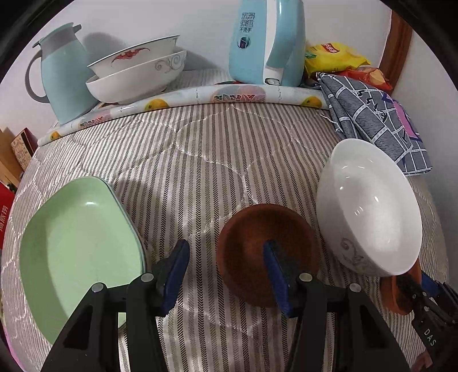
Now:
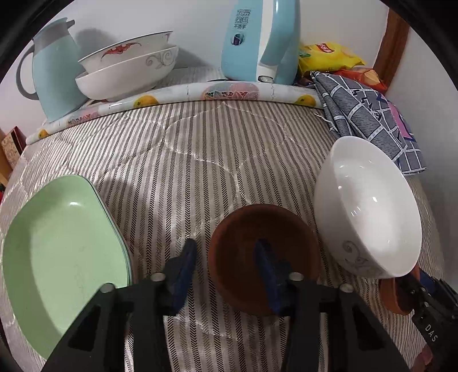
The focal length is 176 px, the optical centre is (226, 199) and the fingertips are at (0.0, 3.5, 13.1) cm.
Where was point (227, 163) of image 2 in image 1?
[235, 165]
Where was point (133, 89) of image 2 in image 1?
[144, 92]
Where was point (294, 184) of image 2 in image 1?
[298, 185]
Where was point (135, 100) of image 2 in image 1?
[146, 103]
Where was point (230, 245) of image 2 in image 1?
[237, 241]
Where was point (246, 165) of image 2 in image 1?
[253, 167]
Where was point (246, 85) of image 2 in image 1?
[253, 88]
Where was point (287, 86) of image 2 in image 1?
[293, 88]
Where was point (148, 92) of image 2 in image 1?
[158, 95]
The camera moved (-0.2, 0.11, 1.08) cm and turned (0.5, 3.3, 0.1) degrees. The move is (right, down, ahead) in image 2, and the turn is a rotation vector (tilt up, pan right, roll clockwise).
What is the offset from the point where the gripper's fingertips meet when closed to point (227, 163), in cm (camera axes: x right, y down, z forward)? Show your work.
Match in image 1: (235, 165)
Lens distortion: small
Without the rotation = (235, 165) rotated by (-0.5, -3.3, -0.1) degrees = (225, 167)
Parallax in y = 167 - 163 = 4 px, too small to triangulate
Depth ~ 17.0 cm
Right of the camera = (x - centre x) * depth / focal length = (227 - 226) * 17.0 / 176 = 0.1 cm
Down from the camera = (y - centre y) * depth / focal length = (163 - 199) * 17.0 / 176 = -3.5 cm
Offset = (right, down, depth) - fingertips = (0.1, -3.5, 17.0) - (0.0, 3.5, 13.1) = (0.1, -7.0, 3.9) cm
Would the fingertips close on that exact spot? no
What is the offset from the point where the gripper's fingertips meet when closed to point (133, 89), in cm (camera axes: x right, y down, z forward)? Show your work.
Match in image 1: (144, 92)
Lens distortion: too large to triangulate
Depth ~ 19.9 cm
Right of the camera ~ -13.9 cm
Down from the camera ~ -16.4 cm
Offset = (right, down, depth) - fingertips = (-13.9, -16.4, 19.9) - (0.0, 3.5, 13.1) = (-13.9, -19.9, 6.8) cm
Would the fingertips close on that exact spot? no
